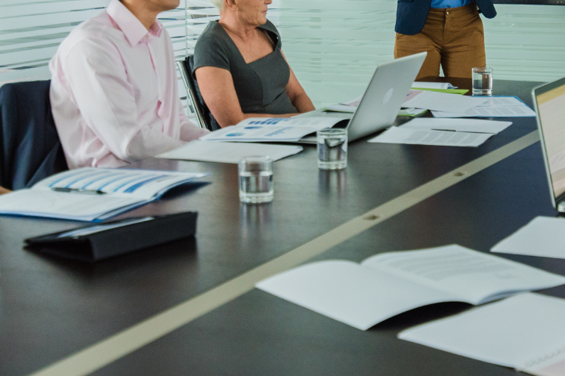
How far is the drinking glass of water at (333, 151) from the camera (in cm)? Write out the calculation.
Opposite edges: (332, 127), (332, 169)
Real size ≈ 9.9 cm
Size in pixels = 169 - 127 = 42 px
Focal length ≈ 1120 px
Distance from the camera = focal length × real size / size in pixels = 1120 × 9.9 / 42 = 264.0 cm
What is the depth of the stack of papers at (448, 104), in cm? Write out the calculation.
Opposite edges: (405, 99), (473, 108)
Real size ≈ 22.9 cm
Size in pixels = √((473 - 405)² + (108 - 99)²) = 69 px
Distance from the camera = focal length × real size / size in pixels = 1120 × 22.9 / 69 = 371.7 cm
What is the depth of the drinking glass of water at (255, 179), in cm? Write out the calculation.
Opposite edges: (255, 156), (255, 203)
Real size ≈ 9.7 cm
Size in pixels = 203 - 156 = 47 px
Distance from the camera = focal length × real size / size in pixels = 1120 × 9.7 / 47 = 231.1 cm
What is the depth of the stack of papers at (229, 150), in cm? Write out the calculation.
Opposite edges: (157, 156), (303, 148)
Real size ≈ 37.4 cm
Size in pixels = √((303 - 157)² + (156 - 148)²) = 146 px
Distance from the camera = focal length × real size / size in pixels = 1120 × 37.4 / 146 = 286.9 cm
